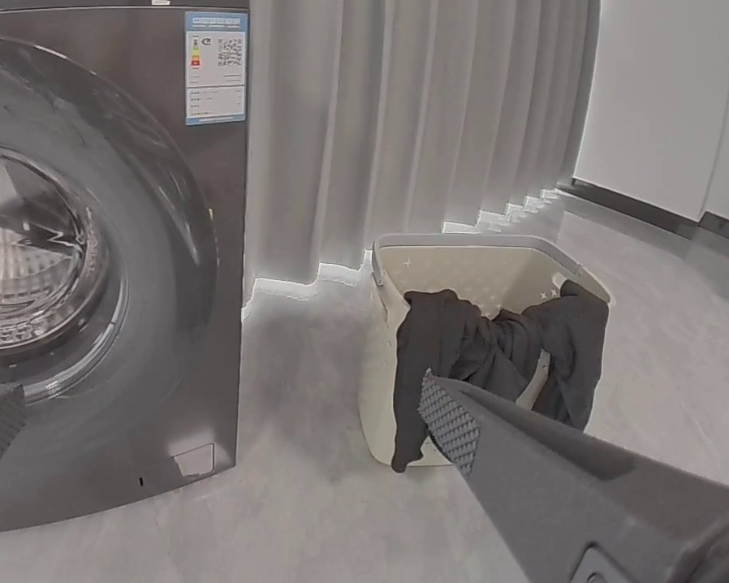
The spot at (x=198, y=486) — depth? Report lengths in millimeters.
That's 677 mm.
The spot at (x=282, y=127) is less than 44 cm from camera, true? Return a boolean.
false
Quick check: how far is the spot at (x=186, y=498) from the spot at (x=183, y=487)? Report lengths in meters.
Best guess: 0.022 m.
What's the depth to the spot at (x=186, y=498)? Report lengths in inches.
About 25.7 in from the camera.
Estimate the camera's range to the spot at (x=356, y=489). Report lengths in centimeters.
Roughly 75.1 cm.
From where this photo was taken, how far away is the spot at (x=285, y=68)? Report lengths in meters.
It's about 0.894 m away.
